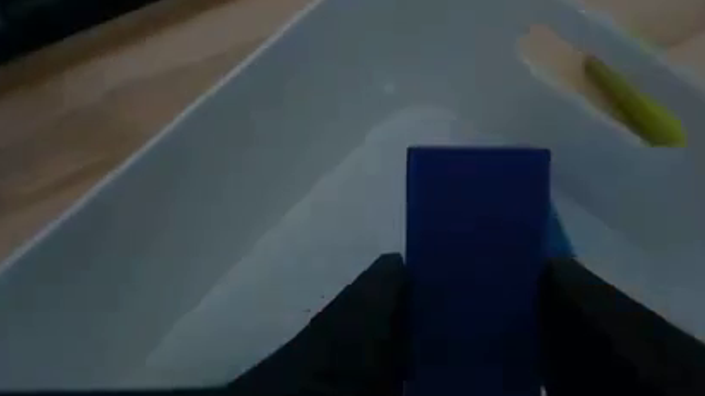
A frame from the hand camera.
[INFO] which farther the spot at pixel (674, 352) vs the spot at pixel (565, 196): the spot at pixel (565, 196)
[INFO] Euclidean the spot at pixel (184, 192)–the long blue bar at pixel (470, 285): 9.0cm
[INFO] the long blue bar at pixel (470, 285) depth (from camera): 8.7cm
